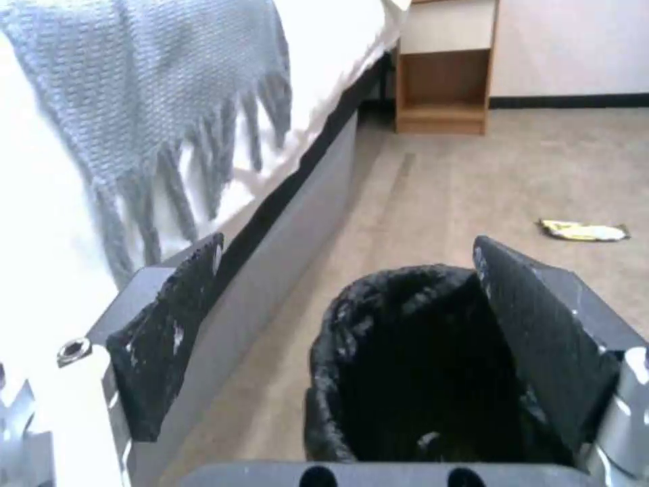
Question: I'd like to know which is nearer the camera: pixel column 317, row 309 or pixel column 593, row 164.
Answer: pixel column 317, row 309

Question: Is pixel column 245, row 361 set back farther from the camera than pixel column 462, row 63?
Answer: no

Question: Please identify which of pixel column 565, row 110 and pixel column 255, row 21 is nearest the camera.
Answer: pixel column 255, row 21

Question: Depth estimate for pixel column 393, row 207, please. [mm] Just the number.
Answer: 1109

